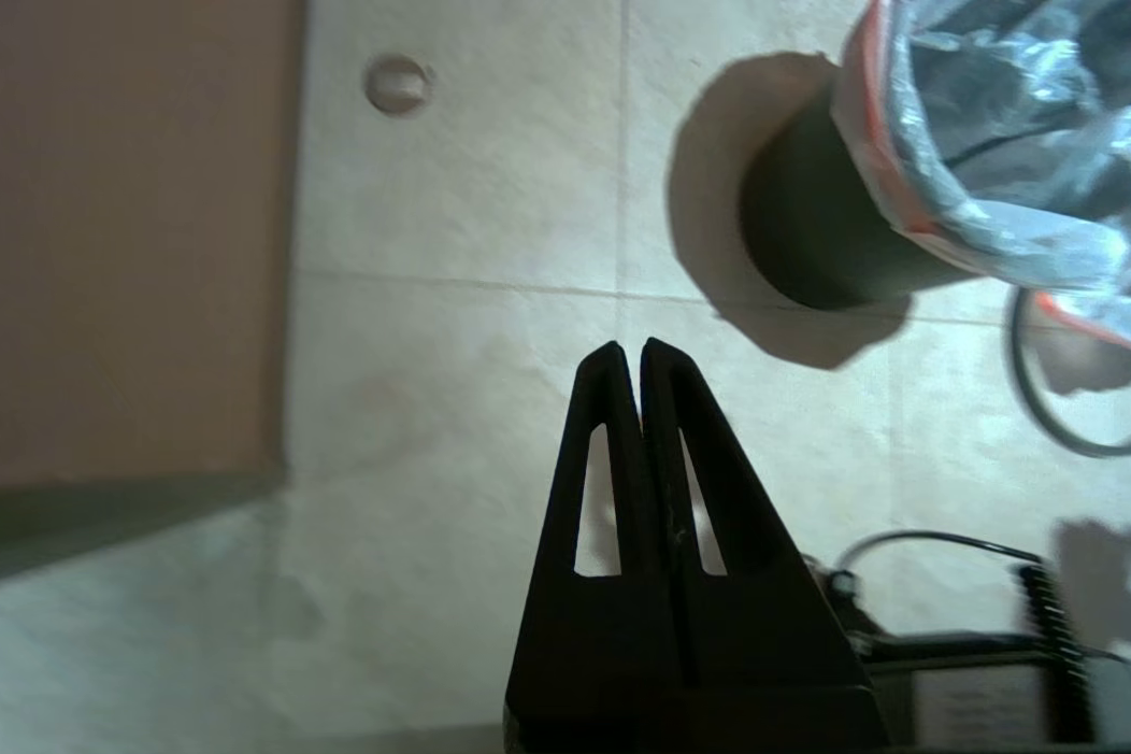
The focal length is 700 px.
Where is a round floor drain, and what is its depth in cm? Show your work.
Position in the image: (396, 76)
Opposite edges: (366, 86), (431, 86)
Size in the image = 431 - 366 = 65 px
Physical size ≈ 6.1 cm
Distance from the camera = focal length × physical size / size in the image = 700 × 6.1 / 65 = 65.7 cm
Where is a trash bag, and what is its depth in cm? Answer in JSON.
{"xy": [1041, 119], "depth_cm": 55.9}
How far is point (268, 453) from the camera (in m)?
0.574
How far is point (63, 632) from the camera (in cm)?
57.1
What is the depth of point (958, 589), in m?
0.743
